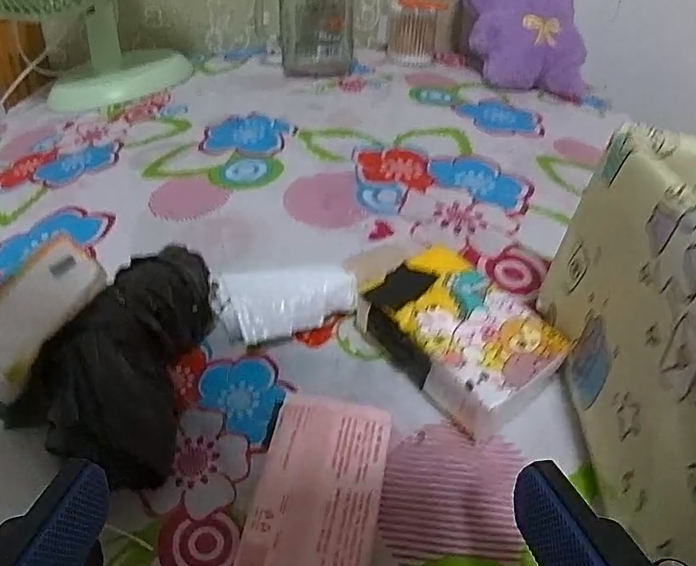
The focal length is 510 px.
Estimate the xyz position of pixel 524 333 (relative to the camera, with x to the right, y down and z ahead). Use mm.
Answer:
(65, 18, 178)

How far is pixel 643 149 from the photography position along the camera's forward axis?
0.133 m

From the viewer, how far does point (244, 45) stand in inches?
23.24

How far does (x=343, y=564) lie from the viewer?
0.126 metres

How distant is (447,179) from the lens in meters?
0.319

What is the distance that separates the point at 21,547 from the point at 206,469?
0.310 feet

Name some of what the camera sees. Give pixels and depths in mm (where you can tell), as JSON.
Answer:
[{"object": "small jar", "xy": [411, 31], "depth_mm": 514}, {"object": "clear-wrapped white pack", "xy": [285, 297]}, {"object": "yellow-pink tissue pack", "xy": [465, 334], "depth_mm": 180}, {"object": "glass jar mug", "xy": [314, 7]}, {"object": "purple plush", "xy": [522, 7], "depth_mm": 457}, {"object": "pink packet", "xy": [314, 538], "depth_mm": 132}]

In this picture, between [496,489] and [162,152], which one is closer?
[496,489]

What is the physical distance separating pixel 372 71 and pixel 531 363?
0.430 meters

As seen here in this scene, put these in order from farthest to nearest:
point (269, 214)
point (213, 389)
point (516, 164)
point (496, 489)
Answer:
point (516, 164) → point (269, 214) → point (213, 389) → point (496, 489)

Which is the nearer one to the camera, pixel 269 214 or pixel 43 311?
pixel 43 311

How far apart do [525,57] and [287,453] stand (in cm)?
47.1

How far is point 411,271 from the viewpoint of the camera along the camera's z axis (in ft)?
0.667

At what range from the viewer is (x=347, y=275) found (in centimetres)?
21.5

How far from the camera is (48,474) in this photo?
0.150 m

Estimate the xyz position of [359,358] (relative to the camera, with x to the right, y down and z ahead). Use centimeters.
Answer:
(0.5, 3.0, 20.0)

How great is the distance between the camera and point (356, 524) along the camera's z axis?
13.6 centimetres
